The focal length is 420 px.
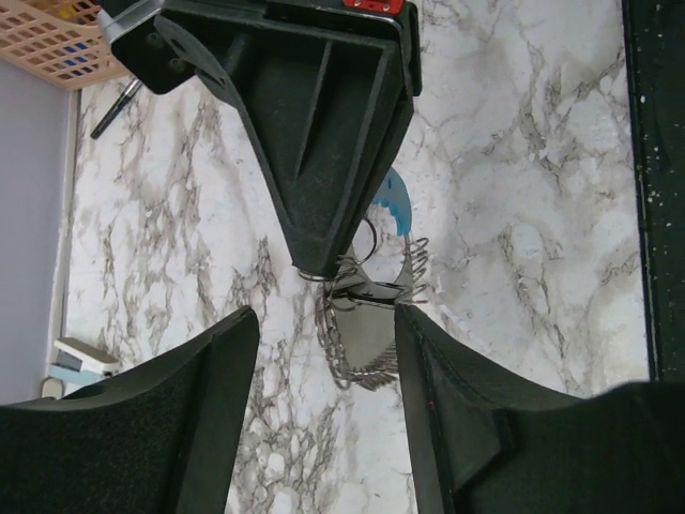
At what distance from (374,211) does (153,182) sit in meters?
0.32

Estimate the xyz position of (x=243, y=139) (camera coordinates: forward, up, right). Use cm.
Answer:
(52.0, 15.2, -12.8)

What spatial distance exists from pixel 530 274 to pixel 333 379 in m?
0.23

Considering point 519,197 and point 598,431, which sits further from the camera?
point 519,197

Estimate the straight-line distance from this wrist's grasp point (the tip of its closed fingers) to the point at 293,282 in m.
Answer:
0.33

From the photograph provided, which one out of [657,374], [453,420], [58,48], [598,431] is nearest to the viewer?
[598,431]

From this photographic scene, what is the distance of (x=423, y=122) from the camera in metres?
0.44

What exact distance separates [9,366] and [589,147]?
745 millimetres

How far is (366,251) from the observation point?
45.1cm

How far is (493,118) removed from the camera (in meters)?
0.42

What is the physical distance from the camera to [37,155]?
0.60m

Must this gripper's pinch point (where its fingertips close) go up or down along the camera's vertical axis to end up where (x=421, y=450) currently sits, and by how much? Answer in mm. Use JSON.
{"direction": "down", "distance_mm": 25}

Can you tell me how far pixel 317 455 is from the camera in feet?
1.47

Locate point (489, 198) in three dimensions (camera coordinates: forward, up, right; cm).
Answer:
(41.3, 6.3, 14.1)

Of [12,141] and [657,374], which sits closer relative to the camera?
[657,374]

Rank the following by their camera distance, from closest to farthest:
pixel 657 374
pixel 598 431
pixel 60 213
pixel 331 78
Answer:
1. pixel 598 431
2. pixel 331 78
3. pixel 657 374
4. pixel 60 213

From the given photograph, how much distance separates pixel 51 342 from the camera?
604mm

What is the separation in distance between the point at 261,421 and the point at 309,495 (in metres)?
0.09

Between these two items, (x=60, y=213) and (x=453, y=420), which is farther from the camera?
(x=60, y=213)

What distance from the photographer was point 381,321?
0.554 ft

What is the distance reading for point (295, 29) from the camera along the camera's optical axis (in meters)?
0.14

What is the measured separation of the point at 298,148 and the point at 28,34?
1.899ft

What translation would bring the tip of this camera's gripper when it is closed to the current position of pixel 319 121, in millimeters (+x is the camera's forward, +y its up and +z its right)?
(0, 69, -2)

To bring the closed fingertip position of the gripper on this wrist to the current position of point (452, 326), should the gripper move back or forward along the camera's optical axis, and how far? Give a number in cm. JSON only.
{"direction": "forward", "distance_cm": 26.4}

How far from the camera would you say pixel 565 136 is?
0.40 m

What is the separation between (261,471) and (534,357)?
318 millimetres

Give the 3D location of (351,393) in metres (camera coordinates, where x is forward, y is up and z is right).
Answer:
(0.441, -0.137, 0.005)
